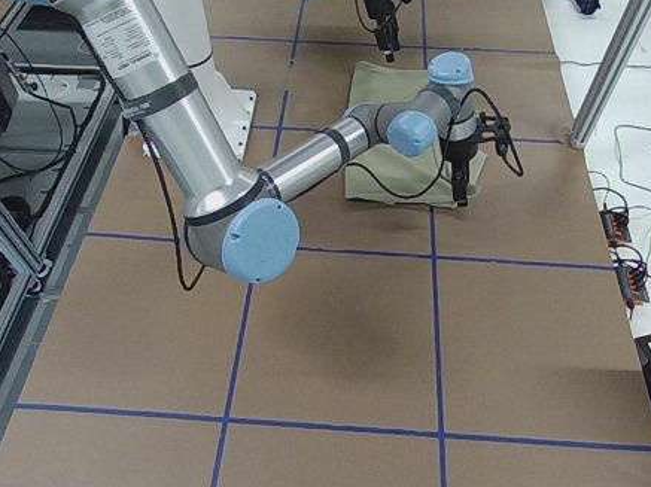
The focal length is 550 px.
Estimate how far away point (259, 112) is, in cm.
151.3
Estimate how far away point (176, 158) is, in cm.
67.9
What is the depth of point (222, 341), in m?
1.113
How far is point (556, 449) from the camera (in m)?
0.990
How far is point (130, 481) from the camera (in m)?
0.956
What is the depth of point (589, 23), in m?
1.955
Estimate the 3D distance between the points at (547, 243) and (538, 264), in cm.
6.6
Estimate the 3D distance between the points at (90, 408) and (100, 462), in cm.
10.7
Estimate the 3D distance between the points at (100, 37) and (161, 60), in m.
0.066
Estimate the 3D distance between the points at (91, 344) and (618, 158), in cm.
145.1
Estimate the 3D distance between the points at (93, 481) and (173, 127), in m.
0.657
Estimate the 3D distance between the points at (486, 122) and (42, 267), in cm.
182.8
